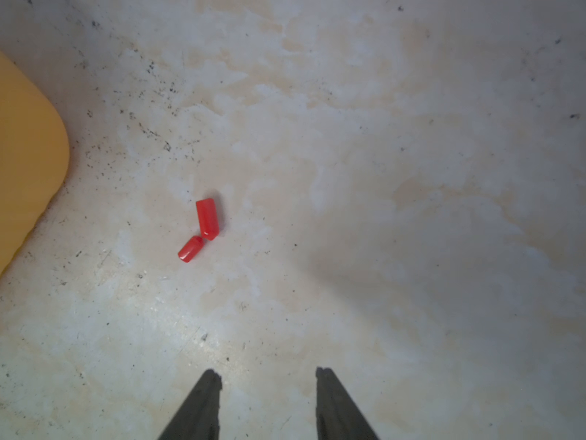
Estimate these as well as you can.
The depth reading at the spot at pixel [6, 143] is 11 cm.
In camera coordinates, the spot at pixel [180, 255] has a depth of 15 cm.
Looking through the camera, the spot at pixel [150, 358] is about 16 cm away.
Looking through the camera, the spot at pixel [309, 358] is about 16 cm away.
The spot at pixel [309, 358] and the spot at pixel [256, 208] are 10 cm apart.
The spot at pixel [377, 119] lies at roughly 16 cm from the camera.
